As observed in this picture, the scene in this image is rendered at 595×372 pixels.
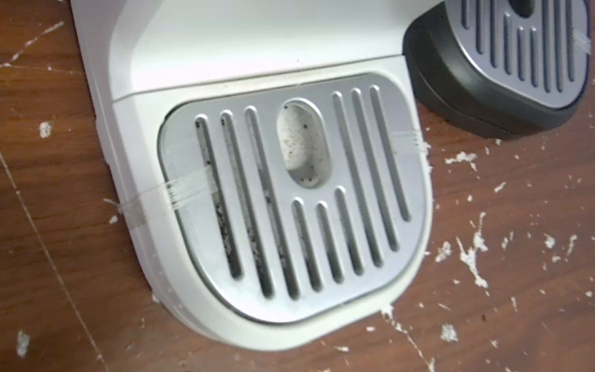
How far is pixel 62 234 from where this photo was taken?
4.89 inches

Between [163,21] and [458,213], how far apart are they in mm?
172

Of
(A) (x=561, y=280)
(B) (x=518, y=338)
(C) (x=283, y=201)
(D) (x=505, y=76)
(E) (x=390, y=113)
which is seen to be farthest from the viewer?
(A) (x=561, y=280)

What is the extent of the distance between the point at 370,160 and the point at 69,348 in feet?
0.396

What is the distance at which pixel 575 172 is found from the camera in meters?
0.298

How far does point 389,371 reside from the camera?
200mm

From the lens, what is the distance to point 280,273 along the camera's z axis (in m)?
0.145

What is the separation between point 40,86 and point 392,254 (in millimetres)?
133

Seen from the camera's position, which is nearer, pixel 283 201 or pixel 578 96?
pixel 283 201

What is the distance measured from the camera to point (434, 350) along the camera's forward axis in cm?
21.6

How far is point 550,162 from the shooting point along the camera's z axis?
0.286 metres

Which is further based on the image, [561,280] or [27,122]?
[561,280]

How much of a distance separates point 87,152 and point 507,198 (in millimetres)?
211

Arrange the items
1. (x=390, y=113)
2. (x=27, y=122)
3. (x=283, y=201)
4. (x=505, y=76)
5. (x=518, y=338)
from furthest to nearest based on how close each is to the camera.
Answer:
(x=518, y=338)
(x=505, y=76)
(x=390, y=113)
(x=283, y=201)
(x=27, y=122)

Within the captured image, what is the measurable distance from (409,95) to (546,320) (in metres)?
0.144

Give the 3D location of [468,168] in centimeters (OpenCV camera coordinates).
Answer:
(7.7, -0.8, 24.5)

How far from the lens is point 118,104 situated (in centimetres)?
12.1

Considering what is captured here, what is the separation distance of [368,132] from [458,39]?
0.066 m

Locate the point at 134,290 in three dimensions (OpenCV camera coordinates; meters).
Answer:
(-0.053, 0.033, 0.138)

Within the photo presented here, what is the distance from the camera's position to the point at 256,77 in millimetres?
148

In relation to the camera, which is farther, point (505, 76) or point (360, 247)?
point (505, 76)

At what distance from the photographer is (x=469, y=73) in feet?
0.700

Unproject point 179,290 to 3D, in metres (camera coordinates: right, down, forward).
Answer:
(-0.035, 0.029, 0.127)
